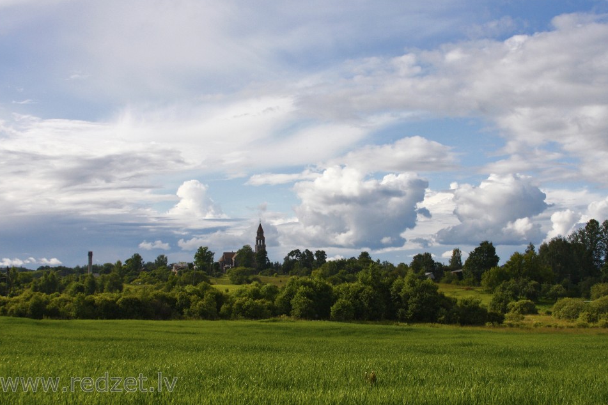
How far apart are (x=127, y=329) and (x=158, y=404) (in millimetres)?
39611

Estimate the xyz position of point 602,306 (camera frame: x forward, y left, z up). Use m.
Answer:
(78.86, -48.19, -16.93)

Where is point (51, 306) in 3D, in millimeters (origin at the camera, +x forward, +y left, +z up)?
(70855, 36928, -15246)

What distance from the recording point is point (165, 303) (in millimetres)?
77908

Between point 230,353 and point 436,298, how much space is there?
190 ft

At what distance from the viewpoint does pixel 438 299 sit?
77908 mm

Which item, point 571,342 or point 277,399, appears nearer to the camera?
point 277,399

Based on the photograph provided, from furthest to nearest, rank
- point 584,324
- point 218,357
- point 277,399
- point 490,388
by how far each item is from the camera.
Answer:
point 584,324 > point 218,357 > point 490,388 > point 277,399

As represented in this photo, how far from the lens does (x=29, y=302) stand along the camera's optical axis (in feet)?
230

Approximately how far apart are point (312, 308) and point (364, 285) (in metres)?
9.47

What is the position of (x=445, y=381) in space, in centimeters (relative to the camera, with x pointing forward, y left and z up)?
(1448, -419, -531)

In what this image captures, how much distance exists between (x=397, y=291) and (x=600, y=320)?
29.9m

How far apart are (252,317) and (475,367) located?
58.8 metres

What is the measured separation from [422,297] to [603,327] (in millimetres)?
25660

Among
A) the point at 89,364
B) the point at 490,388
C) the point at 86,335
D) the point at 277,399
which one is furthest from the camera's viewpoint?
the point at 86,335

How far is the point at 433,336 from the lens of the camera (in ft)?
162

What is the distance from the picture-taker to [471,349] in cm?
3511

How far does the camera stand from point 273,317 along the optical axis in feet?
254

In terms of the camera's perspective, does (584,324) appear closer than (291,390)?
No

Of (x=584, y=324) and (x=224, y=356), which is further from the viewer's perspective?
(x=584, y=324)

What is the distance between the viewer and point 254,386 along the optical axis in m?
11.7

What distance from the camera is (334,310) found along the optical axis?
7517 cm

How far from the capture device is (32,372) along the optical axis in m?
13.7
